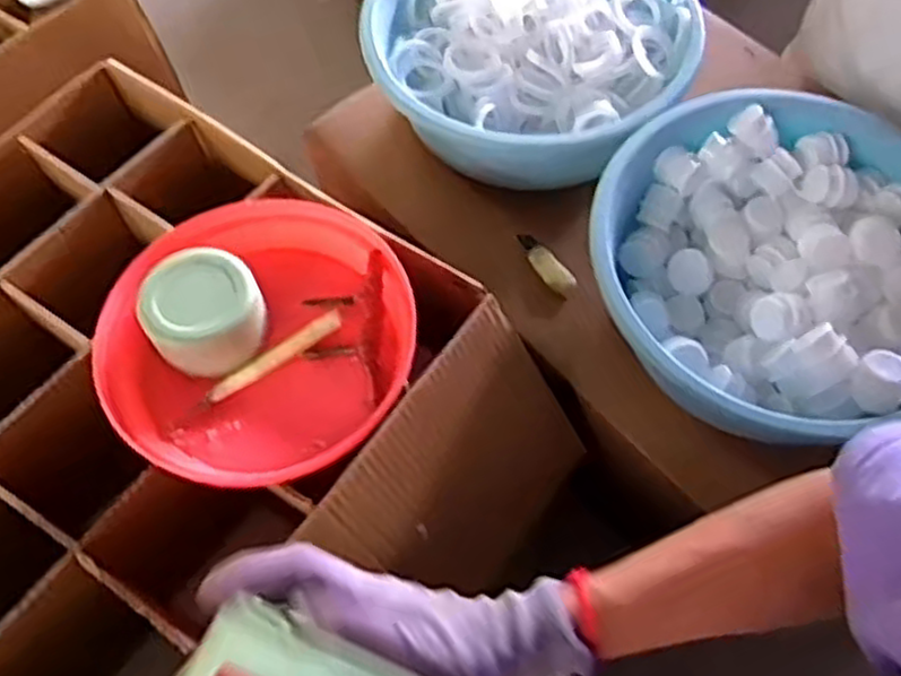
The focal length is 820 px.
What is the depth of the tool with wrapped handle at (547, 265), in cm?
93.0
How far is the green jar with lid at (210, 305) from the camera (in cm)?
64.1
